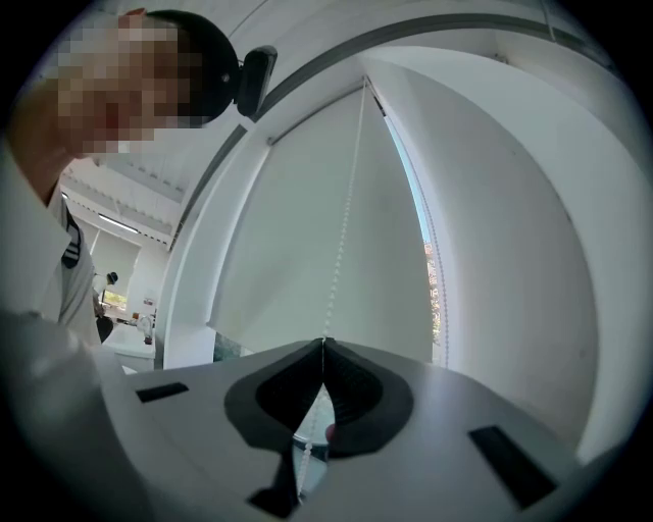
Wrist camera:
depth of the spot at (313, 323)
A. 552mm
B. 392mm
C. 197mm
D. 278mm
D.
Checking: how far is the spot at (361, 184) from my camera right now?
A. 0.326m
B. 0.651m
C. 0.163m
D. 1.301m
A.
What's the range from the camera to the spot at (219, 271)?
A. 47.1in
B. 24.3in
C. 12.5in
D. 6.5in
B.
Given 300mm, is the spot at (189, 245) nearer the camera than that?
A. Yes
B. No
B.
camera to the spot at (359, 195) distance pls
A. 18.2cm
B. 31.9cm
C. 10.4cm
B.
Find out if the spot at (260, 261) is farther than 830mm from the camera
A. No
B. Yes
A.
